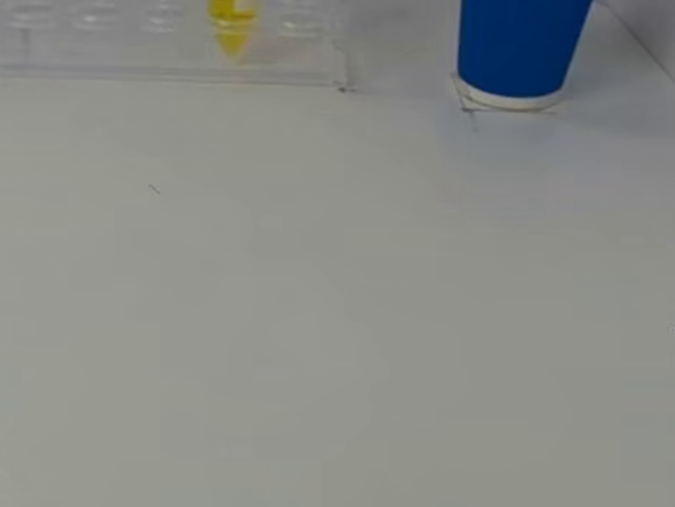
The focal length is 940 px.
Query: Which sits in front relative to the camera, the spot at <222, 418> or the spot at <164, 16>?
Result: spot at <222, 418>
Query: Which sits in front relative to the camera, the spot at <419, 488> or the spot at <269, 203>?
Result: spot at <419, 488>
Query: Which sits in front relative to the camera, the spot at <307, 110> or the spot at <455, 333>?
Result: spot at <455, 333>
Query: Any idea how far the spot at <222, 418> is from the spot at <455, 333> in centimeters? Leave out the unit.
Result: 9.9
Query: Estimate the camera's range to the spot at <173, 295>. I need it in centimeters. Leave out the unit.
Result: 36.0
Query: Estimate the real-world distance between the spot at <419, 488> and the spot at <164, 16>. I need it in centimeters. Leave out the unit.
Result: 34.6
